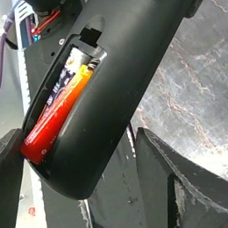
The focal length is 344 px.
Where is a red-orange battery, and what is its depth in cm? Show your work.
Location: (55, 114)
Endpoints: (28, 159), (88, 65)
Apparent size = sqrt((88 - 28)^2 + (159 - 65)^2) = 112 px
Physical size ≈ 4.3 cm
Depth = focal length * physical size / apparent size = 344 * 4.3 / 112 = 13.2 cm
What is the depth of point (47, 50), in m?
0.432
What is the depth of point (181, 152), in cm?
29.7
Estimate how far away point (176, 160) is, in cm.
10.4
